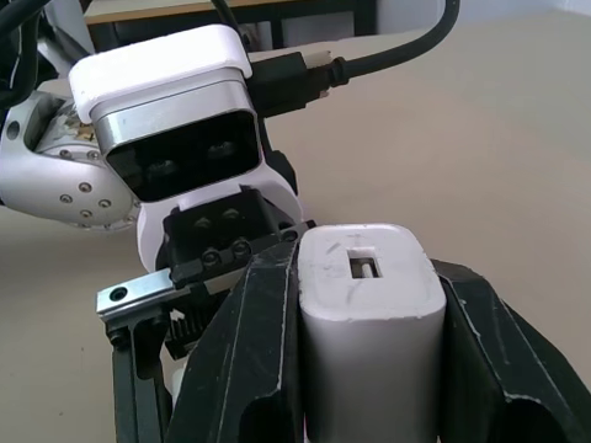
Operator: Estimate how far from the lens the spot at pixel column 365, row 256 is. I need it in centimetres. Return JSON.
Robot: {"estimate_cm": 8.4}
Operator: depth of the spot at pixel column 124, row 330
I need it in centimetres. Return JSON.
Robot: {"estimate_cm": 14.7}
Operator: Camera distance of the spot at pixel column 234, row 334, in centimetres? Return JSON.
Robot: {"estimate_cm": 6.6}
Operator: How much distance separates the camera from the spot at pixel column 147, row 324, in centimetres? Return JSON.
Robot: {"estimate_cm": 14.8}
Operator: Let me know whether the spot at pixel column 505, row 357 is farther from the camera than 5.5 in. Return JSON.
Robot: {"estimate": false}
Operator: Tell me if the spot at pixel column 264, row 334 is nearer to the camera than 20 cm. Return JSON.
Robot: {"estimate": true}
